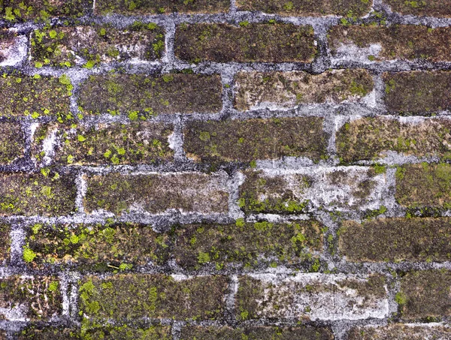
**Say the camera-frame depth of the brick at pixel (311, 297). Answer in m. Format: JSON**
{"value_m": 0.905}

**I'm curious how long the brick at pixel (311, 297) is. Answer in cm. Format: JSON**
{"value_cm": 21.5}

